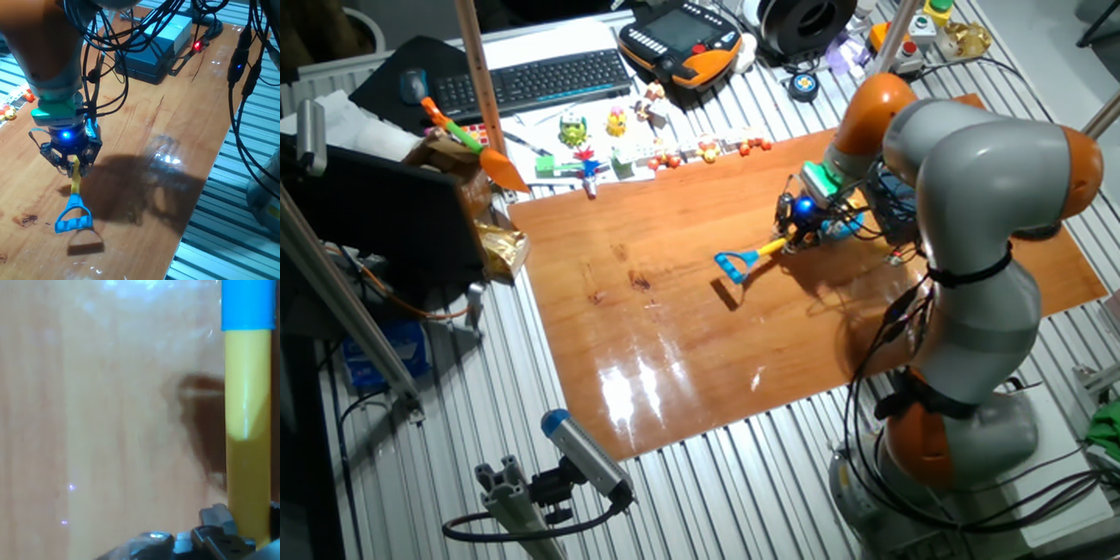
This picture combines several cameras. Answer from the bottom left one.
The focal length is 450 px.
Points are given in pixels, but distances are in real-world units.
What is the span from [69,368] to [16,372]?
3.0cm

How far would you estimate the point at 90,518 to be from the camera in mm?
288

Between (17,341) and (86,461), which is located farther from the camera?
(86,461)

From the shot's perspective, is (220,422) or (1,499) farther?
(1,499)

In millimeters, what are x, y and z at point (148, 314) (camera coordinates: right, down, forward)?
(5, -55, 234)

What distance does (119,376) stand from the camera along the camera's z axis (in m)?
0.249

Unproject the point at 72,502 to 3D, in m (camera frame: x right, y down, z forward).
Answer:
(-0.042, 0.051, 0.285)

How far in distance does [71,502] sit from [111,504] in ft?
0.084

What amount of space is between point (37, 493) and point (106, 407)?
0.241 feet

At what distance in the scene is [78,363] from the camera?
0.250 meters

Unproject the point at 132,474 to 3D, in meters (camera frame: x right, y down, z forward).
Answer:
(-0.005, 0.033, 0.273)

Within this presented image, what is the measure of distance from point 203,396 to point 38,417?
0.317ft

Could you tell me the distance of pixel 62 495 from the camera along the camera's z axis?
28.4cm

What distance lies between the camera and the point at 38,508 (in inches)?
11.38

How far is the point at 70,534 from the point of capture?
293 millimetres

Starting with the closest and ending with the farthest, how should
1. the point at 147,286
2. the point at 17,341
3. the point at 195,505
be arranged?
the point at 147,286
the point at 17,341
the point at 195,505

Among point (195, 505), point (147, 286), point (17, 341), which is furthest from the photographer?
point (195, 505)

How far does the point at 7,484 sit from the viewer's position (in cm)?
28.6

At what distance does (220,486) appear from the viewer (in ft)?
0.862

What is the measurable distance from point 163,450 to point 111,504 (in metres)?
0.051

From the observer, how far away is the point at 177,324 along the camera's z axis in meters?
0.234

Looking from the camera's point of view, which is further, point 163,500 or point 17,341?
point 163,500

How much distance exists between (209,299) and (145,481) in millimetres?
113
